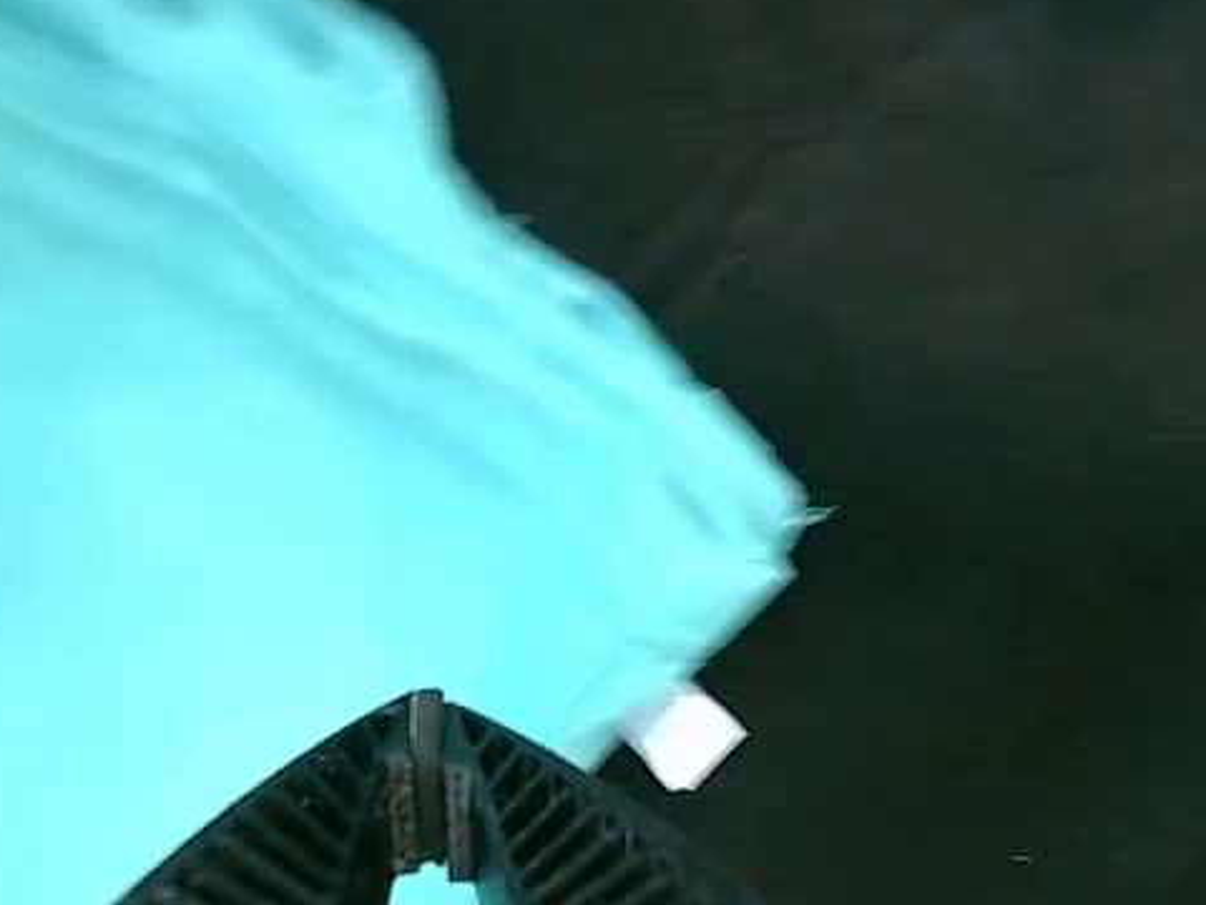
The direct distance between the small white tag at (687, 735) and the turquoise shirt at (189, 411) works out to 98 millimeters.
To grasp the small white tag at (687, 735), the gripper must open about 17 millimeters.
